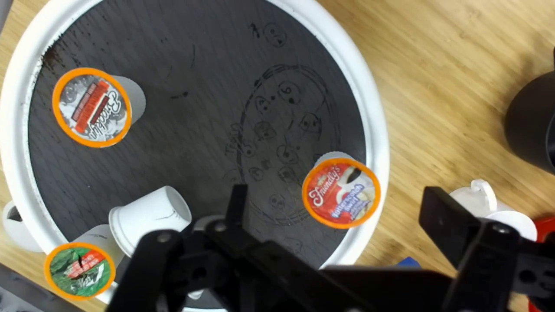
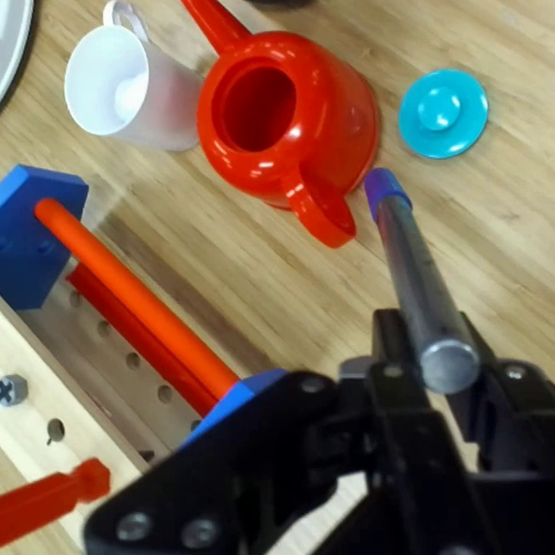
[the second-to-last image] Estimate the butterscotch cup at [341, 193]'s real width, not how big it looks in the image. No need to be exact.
0.05 m
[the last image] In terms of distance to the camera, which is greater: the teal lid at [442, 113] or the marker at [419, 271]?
the teal lid
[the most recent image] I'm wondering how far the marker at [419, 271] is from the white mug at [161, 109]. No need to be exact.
0.27 m
